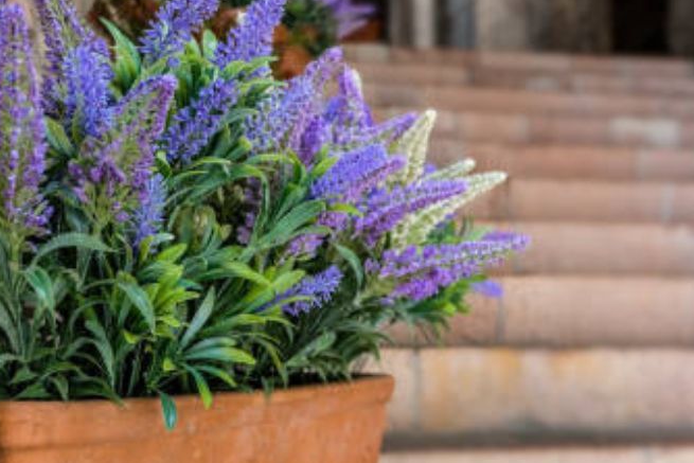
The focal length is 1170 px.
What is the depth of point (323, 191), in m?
1.035
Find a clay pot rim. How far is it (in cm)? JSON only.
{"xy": [85, 415], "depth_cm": 88.7}
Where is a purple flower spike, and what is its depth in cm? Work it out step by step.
Location: (11, 130)
Endpoints: (11, 221), (13, 5)
Apparent span = sqrt((13 - 11)^2 + (221 - 5)^2) = 216 px
Real span ≈ 15.3 cm
Depth = focal length * real span / apparent span = 1170 * 15.3 / 216 = 82.9 cm
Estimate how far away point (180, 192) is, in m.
0.936
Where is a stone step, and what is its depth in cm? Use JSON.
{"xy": [686, 201], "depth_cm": 282.0}
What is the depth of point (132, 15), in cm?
153.8
